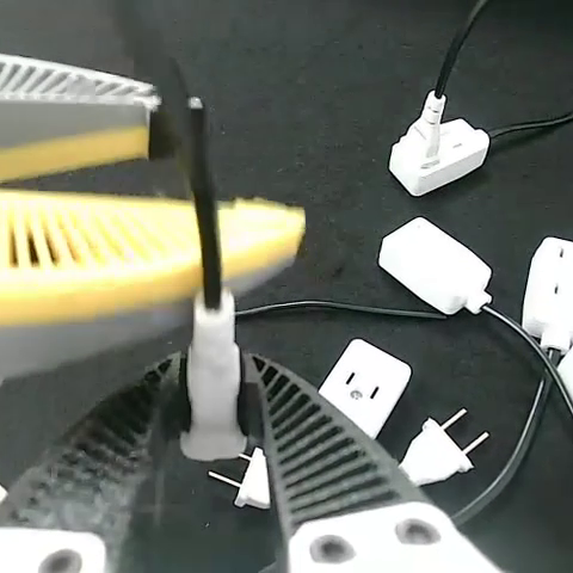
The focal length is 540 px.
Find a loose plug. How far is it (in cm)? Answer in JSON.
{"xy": [438, 449], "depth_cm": 22.6}
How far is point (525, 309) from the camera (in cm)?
25.4
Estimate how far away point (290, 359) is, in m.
0.265
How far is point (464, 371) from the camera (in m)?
0.252
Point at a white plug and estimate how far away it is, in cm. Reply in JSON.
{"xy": [214, 346], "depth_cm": 9.8}
